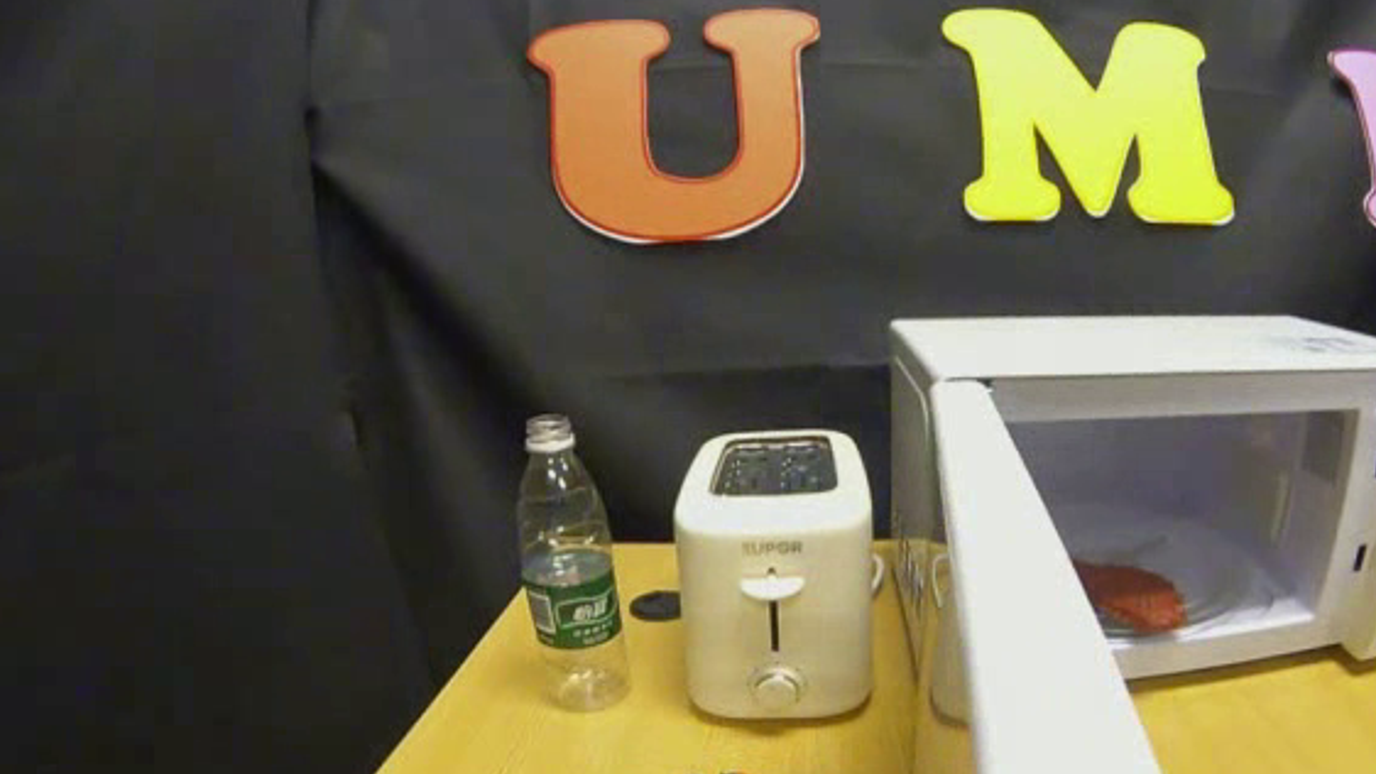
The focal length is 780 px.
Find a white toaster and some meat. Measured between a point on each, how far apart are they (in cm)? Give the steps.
White toaster: pixel (779, 569), depth ≈ 42.9 cm
Meat: pixel (1139, 598), depth ≈ 45.6 cm
Difference across the image ≈ 24.5 cm
Depth difference = 45.6 - 42.9 = 2.7 cm
Straight-line distance = √(difference across the image² + depth difference²) = √(24.5² + 2.7²) = 24.6 cm
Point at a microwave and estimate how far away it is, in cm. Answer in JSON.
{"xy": [1183, 476], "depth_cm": 57.6}
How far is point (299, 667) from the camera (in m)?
0.692
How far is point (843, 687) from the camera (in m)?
0.457
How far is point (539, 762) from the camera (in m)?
0.422
